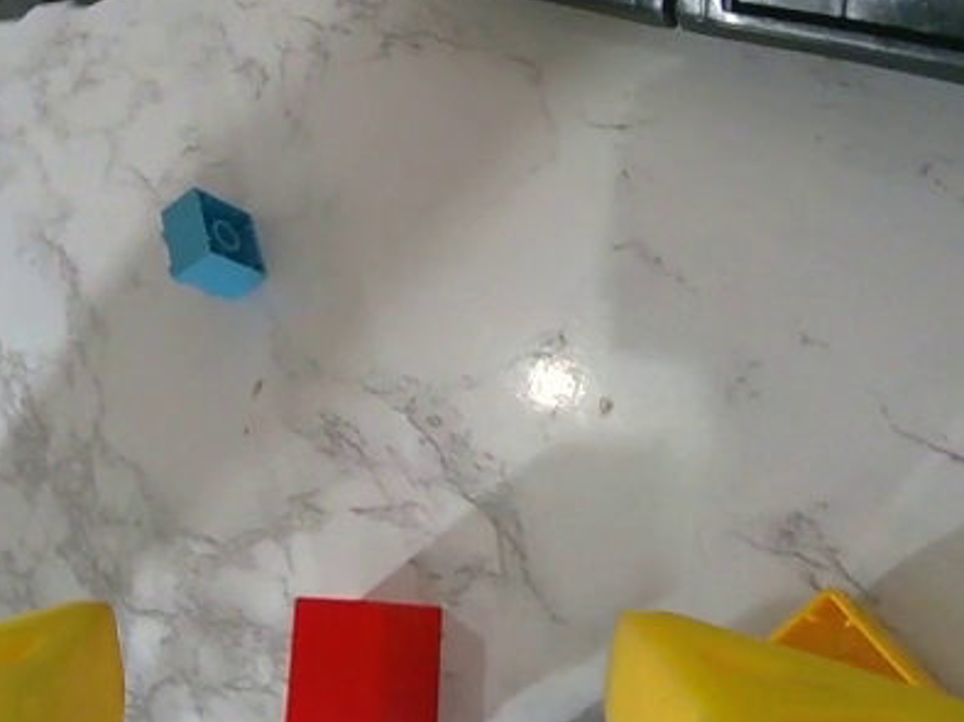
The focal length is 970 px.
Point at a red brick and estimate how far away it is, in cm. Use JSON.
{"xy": [363, 676], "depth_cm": 25.9}
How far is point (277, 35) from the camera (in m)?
0.41
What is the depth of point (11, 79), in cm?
52.8
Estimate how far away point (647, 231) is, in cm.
28.1
